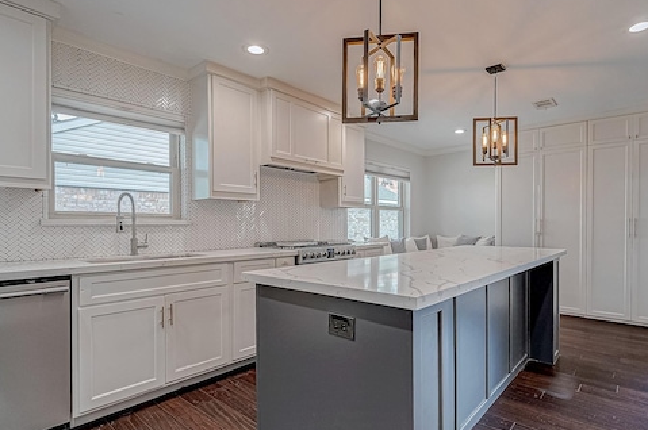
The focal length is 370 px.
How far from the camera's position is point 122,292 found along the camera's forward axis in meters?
2.38

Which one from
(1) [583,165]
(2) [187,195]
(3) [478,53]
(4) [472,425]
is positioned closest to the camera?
(4) [472,425]

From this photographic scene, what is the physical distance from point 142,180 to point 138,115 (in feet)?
1.69

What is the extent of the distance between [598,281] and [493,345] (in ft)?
9.88

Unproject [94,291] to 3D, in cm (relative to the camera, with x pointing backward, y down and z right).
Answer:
(-228, 45, -134)

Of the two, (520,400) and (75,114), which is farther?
(75,114)

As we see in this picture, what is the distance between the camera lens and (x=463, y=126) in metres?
4.84

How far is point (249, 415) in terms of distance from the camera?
230cm

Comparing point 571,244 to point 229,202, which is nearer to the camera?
point 229,202

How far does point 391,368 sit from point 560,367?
242 centimetres

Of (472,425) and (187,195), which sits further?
(187,195)

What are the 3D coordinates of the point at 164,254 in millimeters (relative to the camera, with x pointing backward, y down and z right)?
(-3090, 329, -1273)

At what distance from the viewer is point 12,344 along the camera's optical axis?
6.65 feet

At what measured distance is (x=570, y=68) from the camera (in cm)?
297

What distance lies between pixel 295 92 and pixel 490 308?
2678mm

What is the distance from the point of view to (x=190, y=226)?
331cm

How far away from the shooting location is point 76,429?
7.37ft

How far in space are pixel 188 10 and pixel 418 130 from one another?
11.5 ft

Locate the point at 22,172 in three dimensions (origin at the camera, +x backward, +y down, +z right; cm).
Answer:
(-230, -24, -173)

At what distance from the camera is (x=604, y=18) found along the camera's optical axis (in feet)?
7.26

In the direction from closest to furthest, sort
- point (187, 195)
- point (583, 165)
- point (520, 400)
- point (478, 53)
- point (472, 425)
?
point (472, 425), point (520, 400), point (478, 53), point (187, 195), point (583, 165)

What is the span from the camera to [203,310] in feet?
9.03

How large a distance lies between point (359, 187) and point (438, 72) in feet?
5.47
